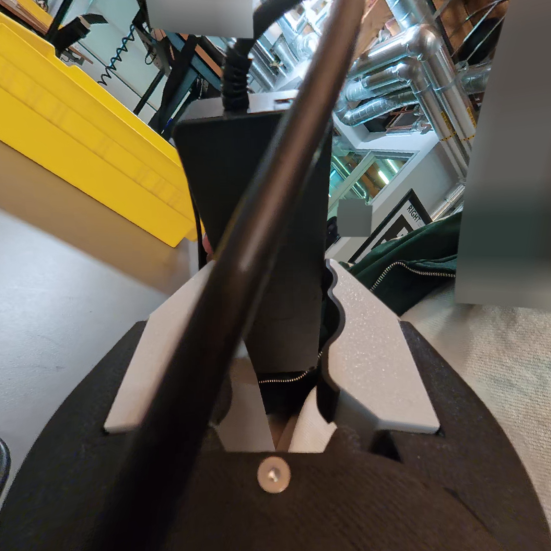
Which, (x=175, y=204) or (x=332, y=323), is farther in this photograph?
(x=175, y=204)

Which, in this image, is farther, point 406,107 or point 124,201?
point 406,107

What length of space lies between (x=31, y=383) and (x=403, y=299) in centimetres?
32.1

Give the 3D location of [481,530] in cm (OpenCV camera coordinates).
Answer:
(3.3, 4.1, 4.2)

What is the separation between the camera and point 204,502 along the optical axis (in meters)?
0.045

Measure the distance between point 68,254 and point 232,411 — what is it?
0.189 meters

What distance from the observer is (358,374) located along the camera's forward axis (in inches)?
2.86

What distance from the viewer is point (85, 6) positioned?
16.493 ft

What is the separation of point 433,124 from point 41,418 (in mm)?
3400

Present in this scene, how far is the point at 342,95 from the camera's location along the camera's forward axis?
386.2 centimetres

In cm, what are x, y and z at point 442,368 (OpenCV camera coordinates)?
(4.6, 2.6, 7.4)

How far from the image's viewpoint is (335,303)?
0.100 metres

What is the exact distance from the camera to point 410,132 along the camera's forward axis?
3.546m

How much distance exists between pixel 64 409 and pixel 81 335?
136 millimetres

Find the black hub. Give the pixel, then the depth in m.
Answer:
(220,178), 0.098 m

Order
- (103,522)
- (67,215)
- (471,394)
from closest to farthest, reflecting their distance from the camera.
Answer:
(103,522) < (471,394) < (67,215)

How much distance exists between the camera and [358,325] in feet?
0.291

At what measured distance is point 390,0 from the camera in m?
2.241
